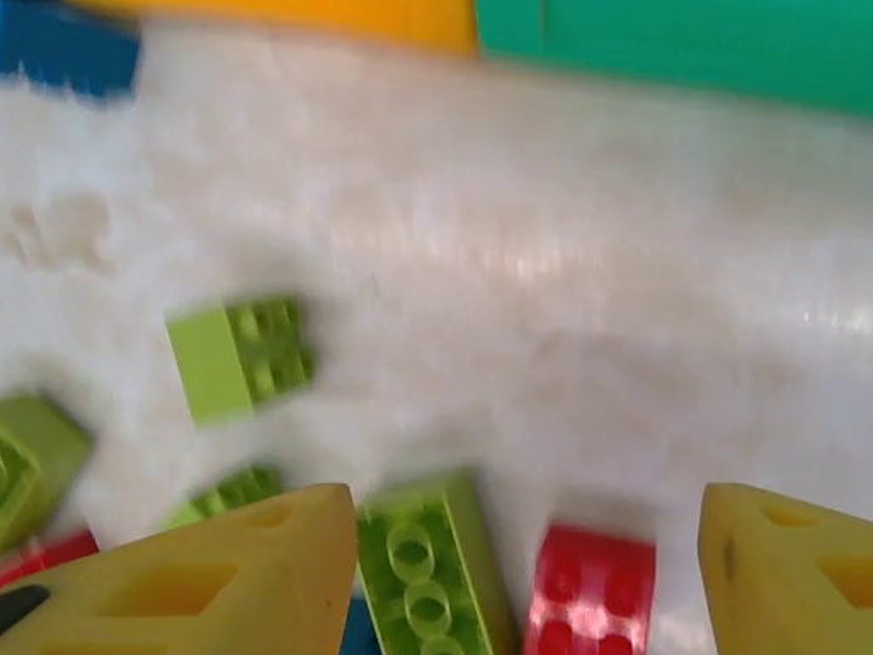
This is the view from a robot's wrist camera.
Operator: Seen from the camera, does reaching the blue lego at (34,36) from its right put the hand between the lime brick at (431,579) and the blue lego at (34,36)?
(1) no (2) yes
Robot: 2
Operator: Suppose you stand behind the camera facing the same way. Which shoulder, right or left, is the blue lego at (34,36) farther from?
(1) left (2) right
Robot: 2
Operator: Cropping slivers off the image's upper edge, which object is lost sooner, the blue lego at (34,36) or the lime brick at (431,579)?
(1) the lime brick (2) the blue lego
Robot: 2
